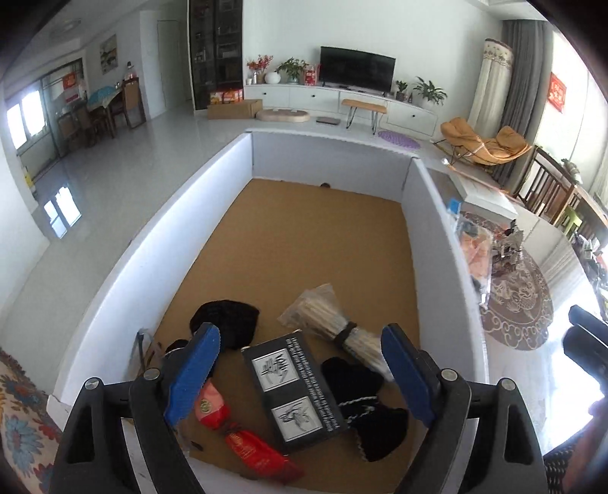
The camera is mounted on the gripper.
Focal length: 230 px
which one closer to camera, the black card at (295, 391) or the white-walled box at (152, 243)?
the black card

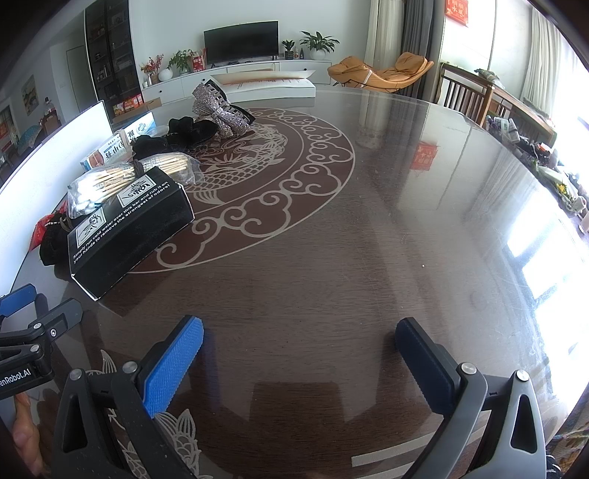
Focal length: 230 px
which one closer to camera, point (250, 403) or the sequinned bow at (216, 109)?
point (250, 403)

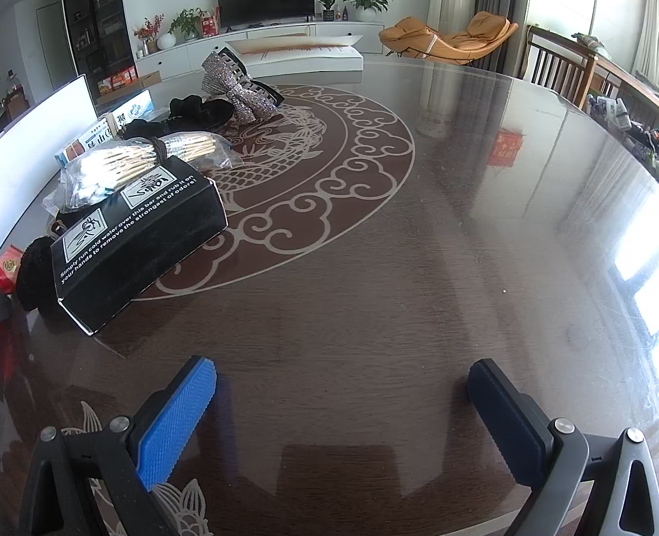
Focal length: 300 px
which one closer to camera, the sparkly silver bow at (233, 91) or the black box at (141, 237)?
the black box

